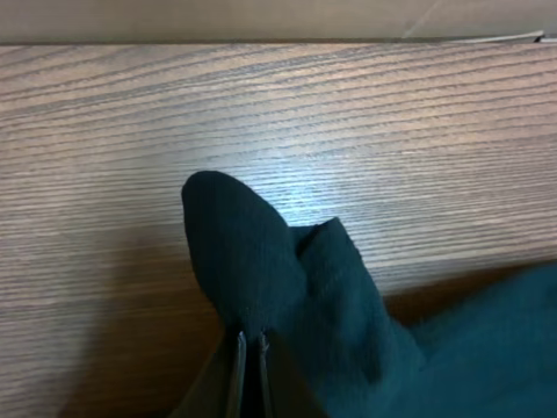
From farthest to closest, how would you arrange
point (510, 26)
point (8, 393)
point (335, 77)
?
point (510, 26), point (335, 77), point (8, 393)

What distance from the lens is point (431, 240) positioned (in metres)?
0.27

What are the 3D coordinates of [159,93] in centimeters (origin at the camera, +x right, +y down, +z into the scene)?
(-7.9, -7.6, 24.4)

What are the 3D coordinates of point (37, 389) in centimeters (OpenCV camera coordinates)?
(-14.2, 10.7, 21.1)

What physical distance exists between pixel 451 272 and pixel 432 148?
9.0cm

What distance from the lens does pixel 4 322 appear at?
21.1cm

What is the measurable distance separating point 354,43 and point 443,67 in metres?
0.07

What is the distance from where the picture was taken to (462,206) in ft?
0.92

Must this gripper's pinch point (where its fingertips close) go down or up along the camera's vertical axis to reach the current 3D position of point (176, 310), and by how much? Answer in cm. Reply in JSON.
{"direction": "down", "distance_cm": 3.0}

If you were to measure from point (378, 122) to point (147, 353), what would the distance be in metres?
0.22

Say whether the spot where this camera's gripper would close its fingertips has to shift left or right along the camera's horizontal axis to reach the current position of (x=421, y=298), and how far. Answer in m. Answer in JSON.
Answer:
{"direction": "right", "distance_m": 0.105}

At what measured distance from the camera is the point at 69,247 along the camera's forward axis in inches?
8.78

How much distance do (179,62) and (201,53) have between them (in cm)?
1.6

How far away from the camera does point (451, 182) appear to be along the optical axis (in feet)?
0.92

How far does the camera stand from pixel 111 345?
222 millimetres

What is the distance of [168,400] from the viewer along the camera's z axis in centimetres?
22.5

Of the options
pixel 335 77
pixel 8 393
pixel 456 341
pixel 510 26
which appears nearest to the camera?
pixel 8 393

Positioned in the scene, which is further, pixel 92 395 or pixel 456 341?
pixel 456 341

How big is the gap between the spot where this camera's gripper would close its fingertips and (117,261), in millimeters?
162

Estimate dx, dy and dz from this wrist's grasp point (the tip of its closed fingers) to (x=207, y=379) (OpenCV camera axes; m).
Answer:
(-0.005, -0.004, -0.030)

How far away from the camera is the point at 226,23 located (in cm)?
24.2

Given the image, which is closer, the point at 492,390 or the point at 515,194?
the point at 492,390

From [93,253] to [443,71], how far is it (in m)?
0.28

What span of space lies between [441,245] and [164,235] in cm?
19.1

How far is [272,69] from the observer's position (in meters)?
0.26

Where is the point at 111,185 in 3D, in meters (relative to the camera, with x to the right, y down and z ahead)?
(-0.106, -0.015, 0.232)

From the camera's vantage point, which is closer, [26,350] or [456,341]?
[26,350]
